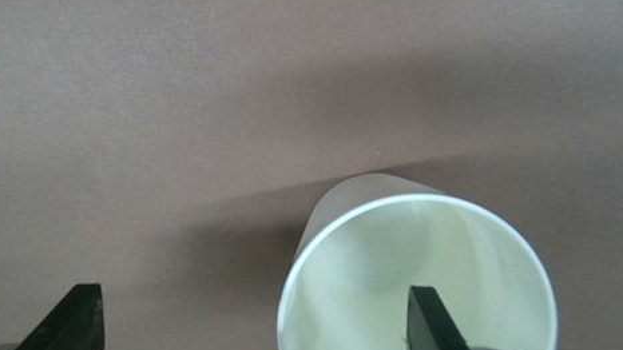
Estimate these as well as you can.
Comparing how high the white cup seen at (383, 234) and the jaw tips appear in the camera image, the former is higher.
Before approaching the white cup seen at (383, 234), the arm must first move 5.1 centimetres to the right and 0.7 centimetres up.
